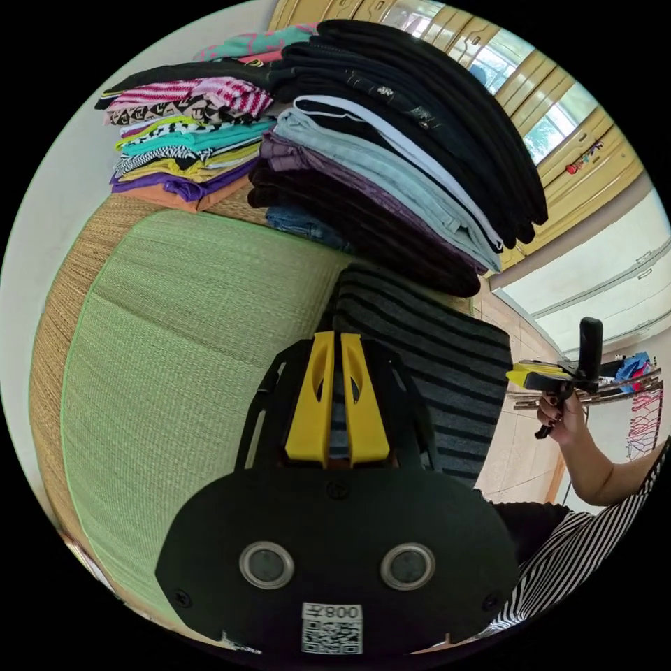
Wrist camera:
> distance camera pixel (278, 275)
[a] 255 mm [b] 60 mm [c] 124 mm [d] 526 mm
[a]
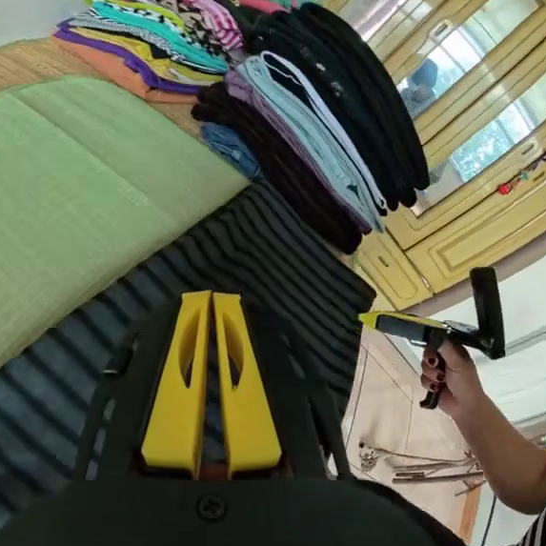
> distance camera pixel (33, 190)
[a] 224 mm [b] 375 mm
[a]
